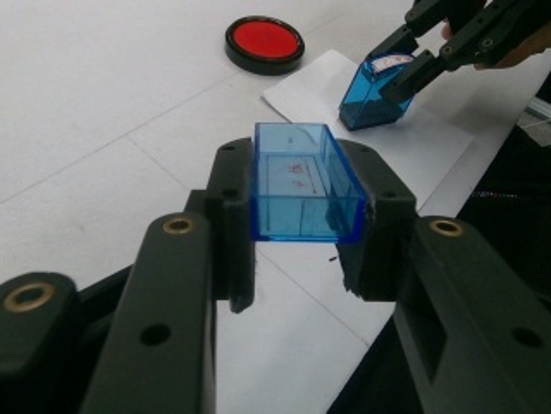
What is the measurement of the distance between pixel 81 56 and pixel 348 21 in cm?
25.7

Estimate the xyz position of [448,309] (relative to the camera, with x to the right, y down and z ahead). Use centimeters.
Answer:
(3.0, 1.8, 6.5)

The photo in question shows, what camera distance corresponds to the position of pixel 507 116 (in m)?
0.338

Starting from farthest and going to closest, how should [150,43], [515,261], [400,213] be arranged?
[150,43], [515,261], [400,213]

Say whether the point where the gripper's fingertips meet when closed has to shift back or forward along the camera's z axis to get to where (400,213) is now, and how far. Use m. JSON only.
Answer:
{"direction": "back", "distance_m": 0.020}

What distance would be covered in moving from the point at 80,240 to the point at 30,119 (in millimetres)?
102

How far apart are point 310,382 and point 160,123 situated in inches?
7.46

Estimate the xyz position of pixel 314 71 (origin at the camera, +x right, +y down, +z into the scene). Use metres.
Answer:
(0.033, -0.116, 0.321)

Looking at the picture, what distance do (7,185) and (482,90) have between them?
15.38 inches

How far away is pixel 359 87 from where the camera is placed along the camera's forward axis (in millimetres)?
267

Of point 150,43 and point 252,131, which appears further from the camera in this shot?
point 150,43

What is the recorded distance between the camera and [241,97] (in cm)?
28.9

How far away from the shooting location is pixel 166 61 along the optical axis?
11.72 inches

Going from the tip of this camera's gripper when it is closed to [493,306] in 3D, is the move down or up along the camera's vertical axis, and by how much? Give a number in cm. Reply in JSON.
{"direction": "down", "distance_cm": 2.0}

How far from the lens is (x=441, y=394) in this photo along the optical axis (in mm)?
67

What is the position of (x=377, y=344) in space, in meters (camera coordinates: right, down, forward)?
(0.055, 0.073, 0.201)

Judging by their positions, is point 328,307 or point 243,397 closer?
point 243,397

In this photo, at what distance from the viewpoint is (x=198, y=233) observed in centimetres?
7.7

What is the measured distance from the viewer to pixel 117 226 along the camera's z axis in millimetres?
208

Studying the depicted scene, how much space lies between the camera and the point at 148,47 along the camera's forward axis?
0.305 metres

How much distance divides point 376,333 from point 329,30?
294 mm

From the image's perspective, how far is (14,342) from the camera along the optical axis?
5.0 centimetres

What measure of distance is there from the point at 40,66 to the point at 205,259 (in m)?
0.280

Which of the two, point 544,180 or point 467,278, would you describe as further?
point 544,180

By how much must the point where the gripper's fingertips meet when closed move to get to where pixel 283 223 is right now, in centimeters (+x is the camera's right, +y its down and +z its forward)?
(0.0, 0.9, -1.6)

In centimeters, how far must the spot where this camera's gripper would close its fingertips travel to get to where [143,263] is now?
5.0

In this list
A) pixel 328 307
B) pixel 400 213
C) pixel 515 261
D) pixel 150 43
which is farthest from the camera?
pixel 150 43
